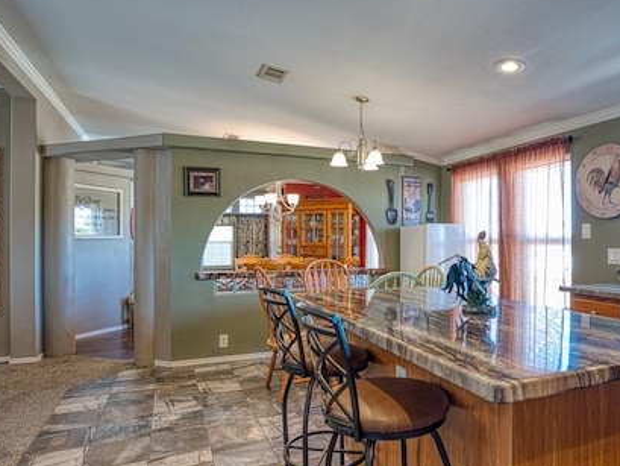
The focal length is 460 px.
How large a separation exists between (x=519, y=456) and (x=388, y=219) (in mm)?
4204

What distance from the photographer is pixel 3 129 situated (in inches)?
196

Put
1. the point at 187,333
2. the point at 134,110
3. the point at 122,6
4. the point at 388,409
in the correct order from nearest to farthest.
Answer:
the point at 388,409 → the point at 122,6 → the point at 187,333 → the point at 134,110

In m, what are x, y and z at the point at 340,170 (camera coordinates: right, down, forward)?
(0.36, -0.68, 5.10)

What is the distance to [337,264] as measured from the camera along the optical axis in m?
4.13

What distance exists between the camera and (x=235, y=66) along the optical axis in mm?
3795

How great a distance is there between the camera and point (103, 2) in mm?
3178

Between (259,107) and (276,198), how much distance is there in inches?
122

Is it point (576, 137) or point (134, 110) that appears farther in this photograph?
point (134, 110)

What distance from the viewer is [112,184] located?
22.5 ft

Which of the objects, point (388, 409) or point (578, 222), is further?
point (578, 222)

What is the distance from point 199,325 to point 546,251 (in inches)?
132

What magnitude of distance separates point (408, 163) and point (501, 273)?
1.69 metres

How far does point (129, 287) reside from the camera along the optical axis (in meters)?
7.09

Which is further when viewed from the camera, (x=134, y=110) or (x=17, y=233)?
(x=134, y=110)

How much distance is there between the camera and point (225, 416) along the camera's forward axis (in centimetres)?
315

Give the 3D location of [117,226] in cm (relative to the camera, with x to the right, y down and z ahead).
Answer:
(-269, -7, 692)

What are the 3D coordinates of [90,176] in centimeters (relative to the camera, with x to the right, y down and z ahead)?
(-286, -73, 652)

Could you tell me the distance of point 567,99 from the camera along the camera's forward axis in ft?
10.6

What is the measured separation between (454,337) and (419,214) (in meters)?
4.14

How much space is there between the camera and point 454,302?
219 centimetres

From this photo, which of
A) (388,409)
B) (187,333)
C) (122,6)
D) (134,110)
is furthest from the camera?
(134,110)

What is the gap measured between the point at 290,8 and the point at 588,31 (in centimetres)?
167
